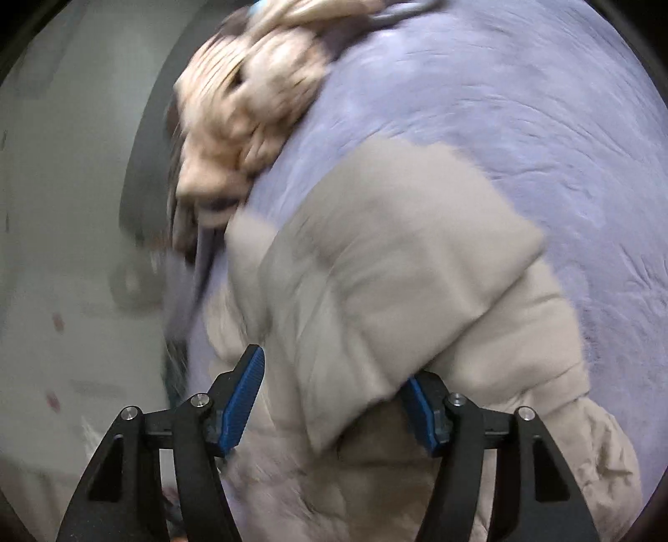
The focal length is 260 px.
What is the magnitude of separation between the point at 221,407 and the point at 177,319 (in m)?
1.03

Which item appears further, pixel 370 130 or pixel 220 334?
pixel 220 334

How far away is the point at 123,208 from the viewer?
119.0cm

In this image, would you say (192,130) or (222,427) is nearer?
(222,427)

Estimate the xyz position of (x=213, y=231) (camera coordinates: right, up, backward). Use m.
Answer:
(-0.270, 0.120, -0.552)

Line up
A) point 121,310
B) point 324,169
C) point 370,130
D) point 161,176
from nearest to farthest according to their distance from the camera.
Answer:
1. point 370,130
2. point 324,169
3. point 161,176
4. point 121,310

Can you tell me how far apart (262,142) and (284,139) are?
44mm

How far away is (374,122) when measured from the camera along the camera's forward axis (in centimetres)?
20.2

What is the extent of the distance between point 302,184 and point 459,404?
0.975 ft

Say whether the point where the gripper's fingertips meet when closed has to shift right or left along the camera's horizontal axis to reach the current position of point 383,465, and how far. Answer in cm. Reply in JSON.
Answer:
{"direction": "right", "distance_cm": 3.4}

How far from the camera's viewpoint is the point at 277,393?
262 millimetres

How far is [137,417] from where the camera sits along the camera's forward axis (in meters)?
0.06

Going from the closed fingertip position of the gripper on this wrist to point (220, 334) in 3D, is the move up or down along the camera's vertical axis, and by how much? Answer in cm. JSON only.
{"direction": "down", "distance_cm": 4.0}

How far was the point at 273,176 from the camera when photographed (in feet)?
1.37

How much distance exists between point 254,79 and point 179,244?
1.306 ft

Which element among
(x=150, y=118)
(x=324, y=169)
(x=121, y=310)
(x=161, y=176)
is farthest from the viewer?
(x=121, y=310)

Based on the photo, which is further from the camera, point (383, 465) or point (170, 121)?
point (170, 121)

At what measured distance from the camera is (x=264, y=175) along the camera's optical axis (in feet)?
1.51

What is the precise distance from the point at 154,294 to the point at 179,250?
1.62m

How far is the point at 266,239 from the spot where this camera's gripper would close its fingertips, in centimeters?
18.1

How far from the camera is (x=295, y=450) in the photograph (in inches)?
8.18

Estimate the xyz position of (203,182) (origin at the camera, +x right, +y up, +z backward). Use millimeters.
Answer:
(-225, 180, -397)

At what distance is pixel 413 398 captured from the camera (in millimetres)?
85

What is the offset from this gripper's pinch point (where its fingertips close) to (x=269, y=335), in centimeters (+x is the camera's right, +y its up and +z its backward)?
(-6.9, -2.7, -16.1)

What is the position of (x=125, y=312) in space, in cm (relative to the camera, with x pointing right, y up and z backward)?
(-161.9, -24.3, -154.9)

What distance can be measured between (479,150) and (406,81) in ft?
0.37

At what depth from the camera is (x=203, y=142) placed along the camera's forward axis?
378mm
